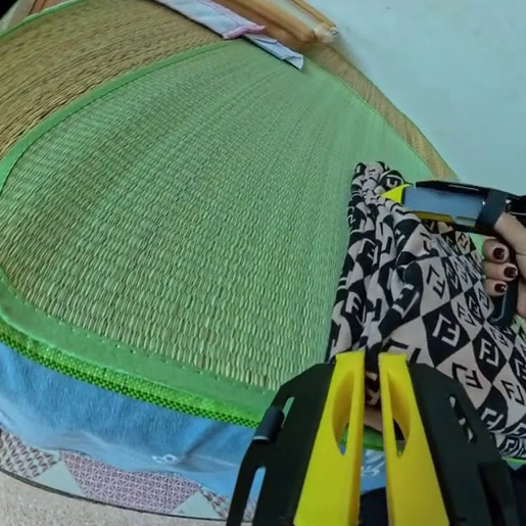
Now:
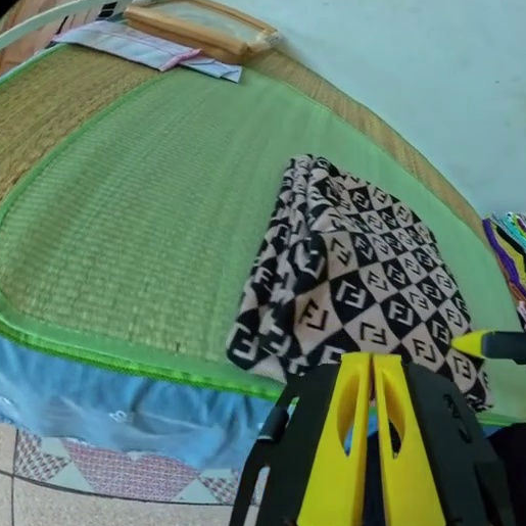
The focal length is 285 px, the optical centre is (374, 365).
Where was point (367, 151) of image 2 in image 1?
[416, 167]
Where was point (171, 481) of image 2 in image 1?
[170, 492]
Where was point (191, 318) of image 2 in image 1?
[277, 341]
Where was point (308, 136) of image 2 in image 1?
[368, 141]
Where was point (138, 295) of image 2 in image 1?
[208, 302]
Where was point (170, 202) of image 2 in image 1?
[243, 185]
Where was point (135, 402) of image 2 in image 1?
[193, 445]
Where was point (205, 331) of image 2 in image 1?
[294, 361]
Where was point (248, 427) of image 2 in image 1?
hidden
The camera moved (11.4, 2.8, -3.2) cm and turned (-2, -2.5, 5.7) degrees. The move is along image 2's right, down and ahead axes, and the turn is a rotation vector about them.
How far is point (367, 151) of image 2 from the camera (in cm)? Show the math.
Match in image 1: (416, 167)
Lens distortion: too large to triangulate
Depth by eye ≈ 70.7 cm
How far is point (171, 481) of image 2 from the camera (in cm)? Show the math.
Match in image 1: (170, 492)
Lens distortion: too large to triangulate
Depth by eye ≈ 67.3 cm
